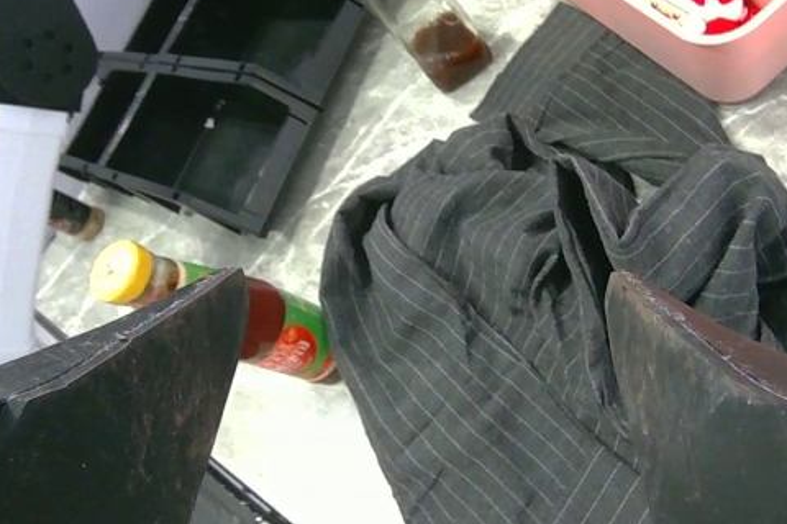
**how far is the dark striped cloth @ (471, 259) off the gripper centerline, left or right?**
Approximately 2.0 centimetres to the right.

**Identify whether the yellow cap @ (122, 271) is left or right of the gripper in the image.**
The yellow cap @ (122, 271)? left.

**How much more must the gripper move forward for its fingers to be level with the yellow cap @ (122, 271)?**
10.3 centimetres along the approach axis.

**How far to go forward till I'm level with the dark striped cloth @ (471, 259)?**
15.6 centimetres from the fingertips.

